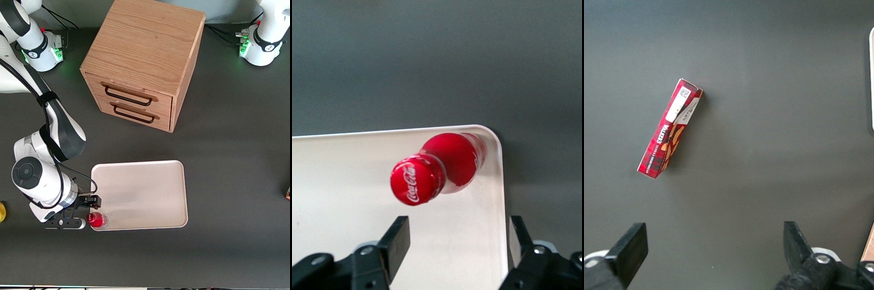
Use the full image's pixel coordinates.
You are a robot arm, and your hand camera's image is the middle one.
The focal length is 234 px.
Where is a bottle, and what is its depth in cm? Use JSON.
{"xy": [439, 170], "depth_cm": 14.8}
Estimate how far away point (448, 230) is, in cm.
31.2
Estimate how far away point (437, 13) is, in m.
0.304
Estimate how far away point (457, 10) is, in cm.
30.1
